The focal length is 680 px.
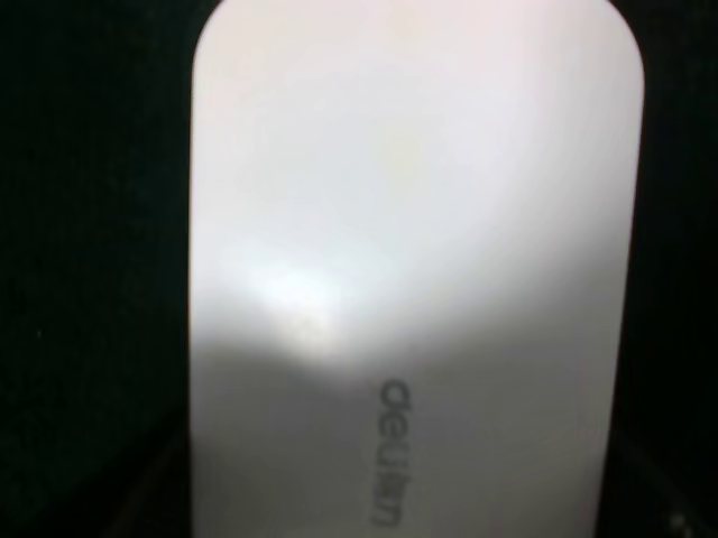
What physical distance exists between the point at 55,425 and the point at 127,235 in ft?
0.13

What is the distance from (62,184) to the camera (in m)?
0.13

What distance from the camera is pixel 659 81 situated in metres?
0.12

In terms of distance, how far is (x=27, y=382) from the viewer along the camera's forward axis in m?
0.14

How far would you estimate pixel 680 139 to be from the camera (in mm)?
123

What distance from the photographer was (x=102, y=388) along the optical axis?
133mm

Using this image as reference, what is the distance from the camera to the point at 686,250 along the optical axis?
4.82 inches

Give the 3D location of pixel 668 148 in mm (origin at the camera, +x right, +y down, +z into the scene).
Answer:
(54, -22, 123)

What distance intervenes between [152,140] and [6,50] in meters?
0.04

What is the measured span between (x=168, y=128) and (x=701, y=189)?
0.10m

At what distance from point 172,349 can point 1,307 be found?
0.04m

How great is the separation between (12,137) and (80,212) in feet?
0.07

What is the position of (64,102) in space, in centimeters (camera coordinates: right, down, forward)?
(-5.8, -3.3, 13.3)

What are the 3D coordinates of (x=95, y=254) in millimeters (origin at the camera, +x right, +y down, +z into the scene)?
(-52, -4, 133)

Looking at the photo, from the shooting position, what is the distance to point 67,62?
13.3 cm

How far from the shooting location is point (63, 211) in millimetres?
133

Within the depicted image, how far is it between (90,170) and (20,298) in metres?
0.03

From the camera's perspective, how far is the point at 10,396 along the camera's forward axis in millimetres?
135
